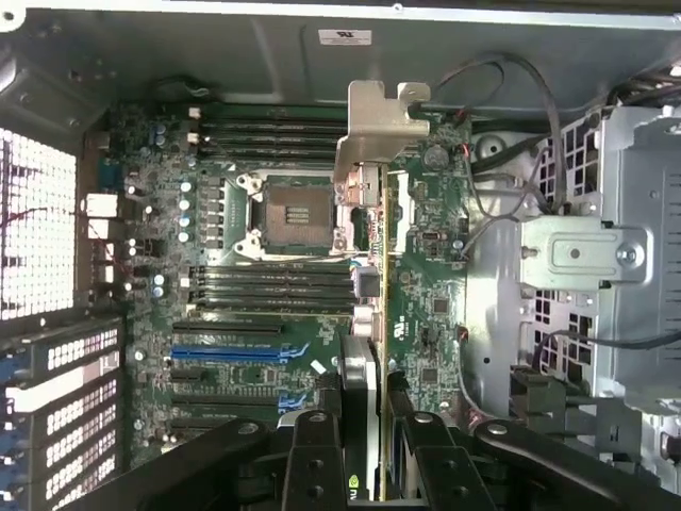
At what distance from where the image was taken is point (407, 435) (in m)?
0.101

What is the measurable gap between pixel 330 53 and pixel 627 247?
0.232 meters

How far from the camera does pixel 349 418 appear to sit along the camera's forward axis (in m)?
0.132

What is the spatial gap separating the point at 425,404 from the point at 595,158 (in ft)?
0.743

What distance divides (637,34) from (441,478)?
245mm

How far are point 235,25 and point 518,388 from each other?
0.964 feet

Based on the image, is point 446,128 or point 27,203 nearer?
point 27,203

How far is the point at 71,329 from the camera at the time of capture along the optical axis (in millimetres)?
282

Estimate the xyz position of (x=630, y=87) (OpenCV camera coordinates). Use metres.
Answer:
(0.199, -0.118, 0.284)

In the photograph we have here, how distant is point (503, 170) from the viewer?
369 millimetres

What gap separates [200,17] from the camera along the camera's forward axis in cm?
20.7

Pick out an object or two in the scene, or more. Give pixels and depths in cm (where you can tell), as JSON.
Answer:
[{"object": "silvery metal end bracket", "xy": [381, 126]}, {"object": "CPU socket", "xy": [289, 213], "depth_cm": 34.8}, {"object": "metal drive cage", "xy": [627, 265], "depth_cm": 27.7}, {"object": "gpu", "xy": [369, 273]}]

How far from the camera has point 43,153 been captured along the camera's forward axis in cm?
27.4

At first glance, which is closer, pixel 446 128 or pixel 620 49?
pixel 620 49

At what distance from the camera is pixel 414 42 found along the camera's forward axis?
240mm

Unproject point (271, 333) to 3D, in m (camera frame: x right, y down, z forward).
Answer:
(-0.055, 0.060, 0.342)

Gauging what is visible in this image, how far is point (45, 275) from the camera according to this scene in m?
0.280
